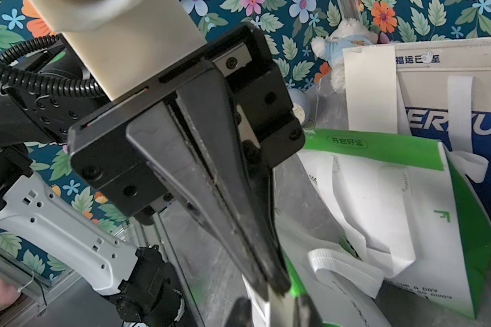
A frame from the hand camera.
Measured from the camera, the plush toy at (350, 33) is 32.6 in away.
